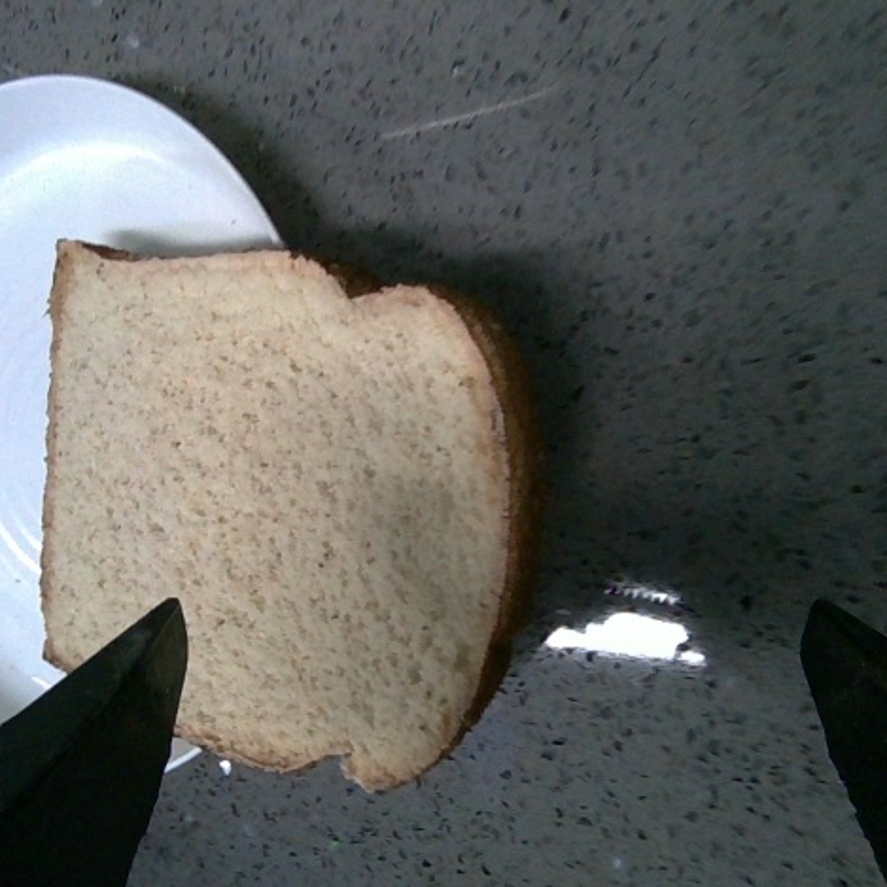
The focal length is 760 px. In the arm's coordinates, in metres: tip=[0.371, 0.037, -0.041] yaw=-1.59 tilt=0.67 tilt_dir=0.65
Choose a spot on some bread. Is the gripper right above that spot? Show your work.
Bread: at (292, 451)
Spot straight below the gripper: (543, 581)
Error right in the picture ~ -0.049 m
Error up in the picture ~ 0.021 m
Picture right, in the arm's axes = (cos(yaw), sin(yaw)) = (cos(-1.59), sin(-1.59)) = (-0.019, -1.000)
Picture up, in the arm's axes = (-sin(yaw), cos(yaw)) = (1.000, -0.019)
Move = error right * picture right + error up * picture up = -0.049 * (-0.019, -1.000) + 0.021 * (1.000, -0.019) = (0.022, 0.049) m
New position = tip + move = (0.371, 0.037) + (0.022, 0.049) = (0.393, 0.086) m
Length of the move = sqrt(0.022**2 + 0.049**2) = 0.054 m
Lined up (within 0.02 m)? 0.054 >= 0.02, so no
